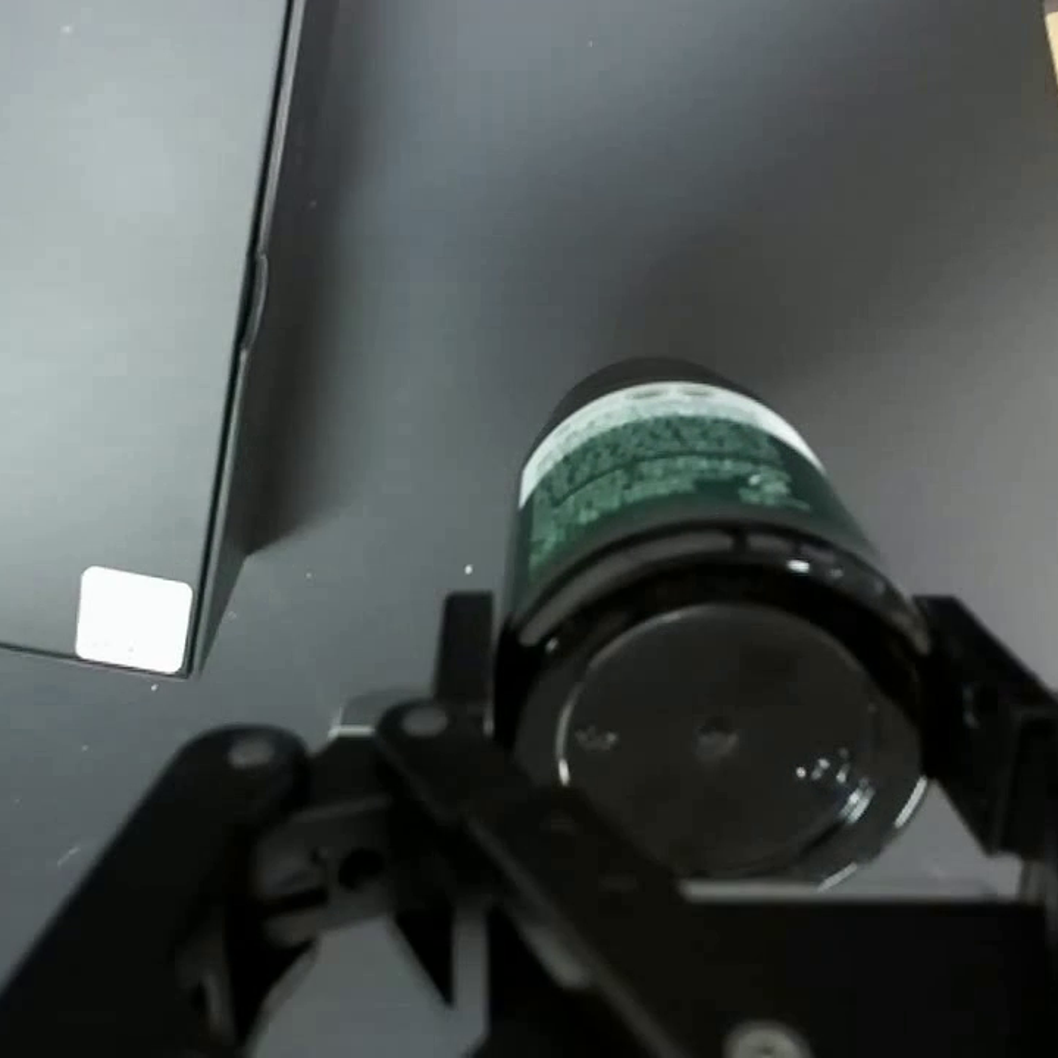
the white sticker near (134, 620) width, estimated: 2.8 cm.
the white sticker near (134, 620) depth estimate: 27.2 cm.
